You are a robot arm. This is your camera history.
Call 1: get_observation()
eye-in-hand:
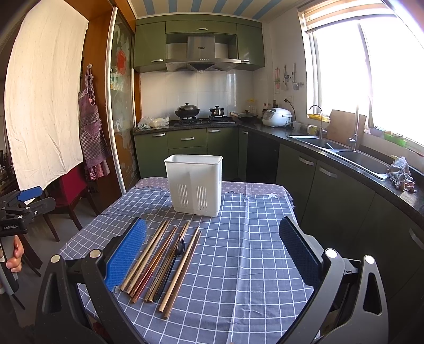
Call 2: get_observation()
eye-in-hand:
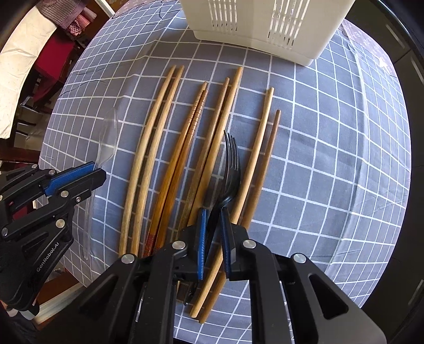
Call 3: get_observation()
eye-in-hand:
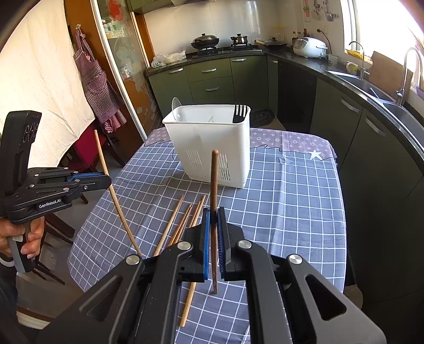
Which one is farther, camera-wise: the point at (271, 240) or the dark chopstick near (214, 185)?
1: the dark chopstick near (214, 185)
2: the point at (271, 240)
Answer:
2
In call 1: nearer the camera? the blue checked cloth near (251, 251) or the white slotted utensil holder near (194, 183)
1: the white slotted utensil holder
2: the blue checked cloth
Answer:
2
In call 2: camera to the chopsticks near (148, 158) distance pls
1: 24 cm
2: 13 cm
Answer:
2
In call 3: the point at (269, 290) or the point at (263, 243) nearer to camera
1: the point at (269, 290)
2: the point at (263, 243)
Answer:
1
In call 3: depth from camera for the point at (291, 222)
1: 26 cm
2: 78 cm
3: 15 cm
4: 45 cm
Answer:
1
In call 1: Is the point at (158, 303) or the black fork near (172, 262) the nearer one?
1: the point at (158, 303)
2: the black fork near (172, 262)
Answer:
1
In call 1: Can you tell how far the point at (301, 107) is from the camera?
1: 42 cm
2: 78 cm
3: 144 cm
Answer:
3
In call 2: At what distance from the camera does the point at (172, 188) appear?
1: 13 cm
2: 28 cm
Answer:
1
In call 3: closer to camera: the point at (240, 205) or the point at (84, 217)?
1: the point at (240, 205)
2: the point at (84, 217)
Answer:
1
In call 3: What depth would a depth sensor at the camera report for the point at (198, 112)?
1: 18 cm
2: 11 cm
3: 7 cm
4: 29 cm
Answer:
4
